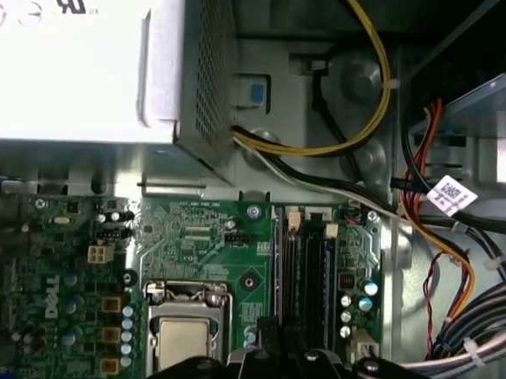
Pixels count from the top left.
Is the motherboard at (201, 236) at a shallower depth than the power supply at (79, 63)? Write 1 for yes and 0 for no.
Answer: 0
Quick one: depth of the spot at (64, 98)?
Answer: It's roughly 7.2 cm from the lens.
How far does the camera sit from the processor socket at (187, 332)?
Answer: Its depth is about 20.3 cm.
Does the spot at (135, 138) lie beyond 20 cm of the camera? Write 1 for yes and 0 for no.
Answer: 0
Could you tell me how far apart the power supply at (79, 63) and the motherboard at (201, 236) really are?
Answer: Around 15.0 cm.
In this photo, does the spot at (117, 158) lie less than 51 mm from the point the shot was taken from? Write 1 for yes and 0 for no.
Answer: 0
